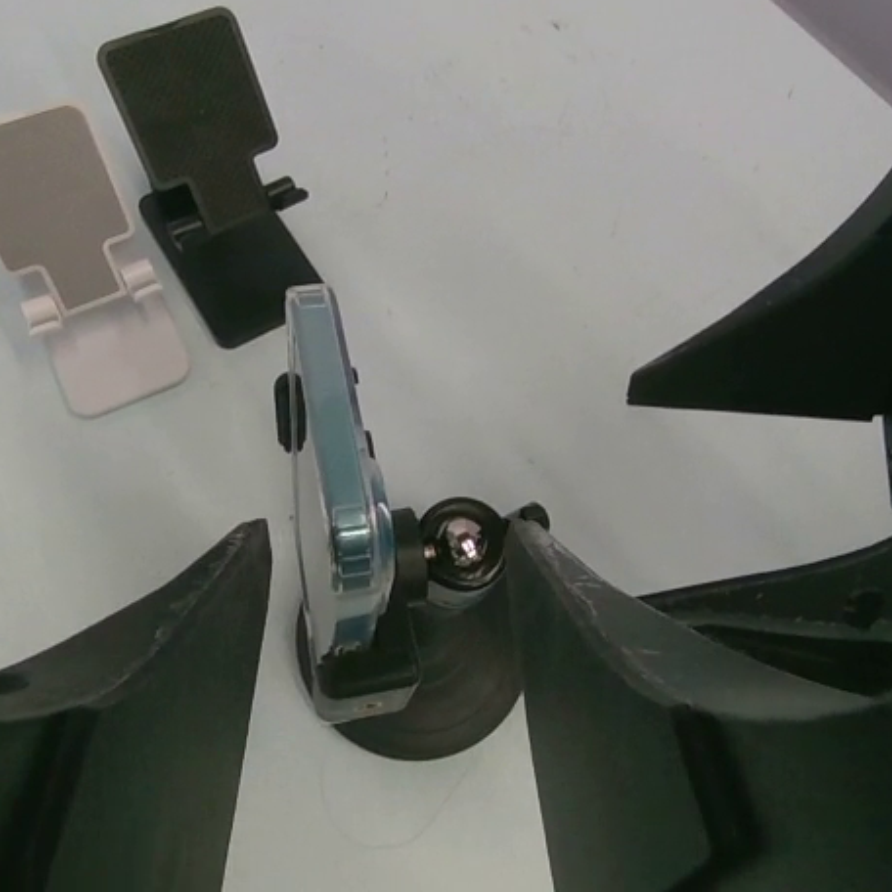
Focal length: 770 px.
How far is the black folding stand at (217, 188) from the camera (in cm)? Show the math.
True size ≈ 15.6 cm
Opposite edges: (153, 28), (273, 328)
Size in the image = √((273 - 153)² + (328 - 28)²) = 323 px
Depth = focal length × true size / size in the image = 770 × 15.6 / 323 = 37.2 cm
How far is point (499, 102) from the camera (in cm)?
51.3
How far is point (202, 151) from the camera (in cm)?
36.9
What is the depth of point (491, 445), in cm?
41.5
